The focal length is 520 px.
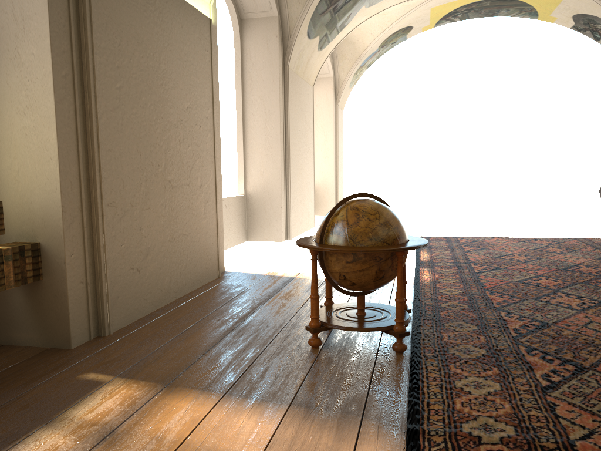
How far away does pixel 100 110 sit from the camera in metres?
5.22

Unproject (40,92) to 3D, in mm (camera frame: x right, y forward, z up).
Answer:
(-2360, 4719, 1300)

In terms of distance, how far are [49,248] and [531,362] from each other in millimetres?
4445

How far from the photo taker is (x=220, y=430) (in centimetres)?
336

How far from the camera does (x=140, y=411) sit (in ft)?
12.0

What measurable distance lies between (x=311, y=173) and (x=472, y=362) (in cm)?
1148

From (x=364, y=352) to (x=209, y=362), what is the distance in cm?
140

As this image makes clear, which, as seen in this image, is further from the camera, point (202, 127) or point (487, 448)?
point (202, 127)

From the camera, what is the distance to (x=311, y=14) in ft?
40.3

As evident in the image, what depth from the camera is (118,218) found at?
5563mm

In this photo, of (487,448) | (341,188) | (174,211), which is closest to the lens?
(487,448)

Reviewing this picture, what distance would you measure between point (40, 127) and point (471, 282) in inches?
231

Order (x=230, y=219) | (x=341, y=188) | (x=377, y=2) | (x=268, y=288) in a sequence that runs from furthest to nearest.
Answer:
(x=341, y=188) → (x=377, y=2) → (x=230, y=219) → (x=268, y=288)

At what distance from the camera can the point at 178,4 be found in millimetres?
6849

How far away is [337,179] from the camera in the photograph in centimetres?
2044

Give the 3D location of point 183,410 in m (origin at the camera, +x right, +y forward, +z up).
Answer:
(-0.82, 3.65, -1.22)

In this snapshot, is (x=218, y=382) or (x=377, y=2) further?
(x=377, y=2)

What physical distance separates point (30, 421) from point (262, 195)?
9359 mm

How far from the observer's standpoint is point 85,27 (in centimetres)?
500

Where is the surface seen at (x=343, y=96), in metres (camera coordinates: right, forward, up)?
(1.67, 20.42, 5.46)

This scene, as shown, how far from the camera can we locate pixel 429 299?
21.6 feet

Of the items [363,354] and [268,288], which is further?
[268,288]

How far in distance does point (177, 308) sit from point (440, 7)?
52.2 ft
